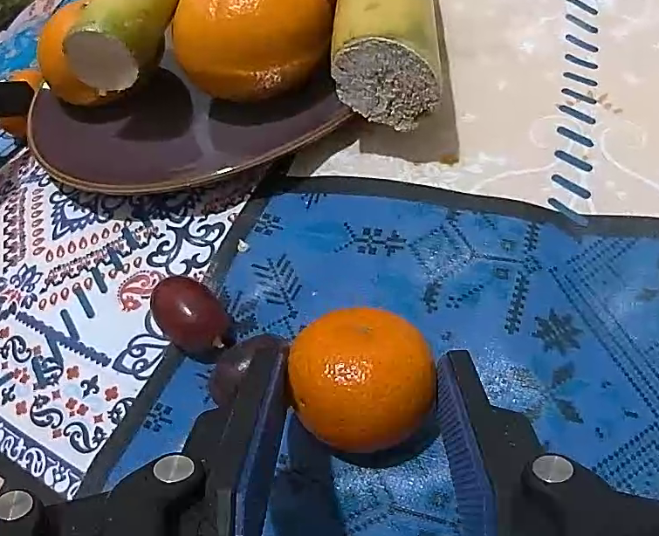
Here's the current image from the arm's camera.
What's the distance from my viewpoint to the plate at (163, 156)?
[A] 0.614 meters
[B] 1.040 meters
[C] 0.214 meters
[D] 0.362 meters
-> C
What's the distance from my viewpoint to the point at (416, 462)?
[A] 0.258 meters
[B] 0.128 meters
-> B
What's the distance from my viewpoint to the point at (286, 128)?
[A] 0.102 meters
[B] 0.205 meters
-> B
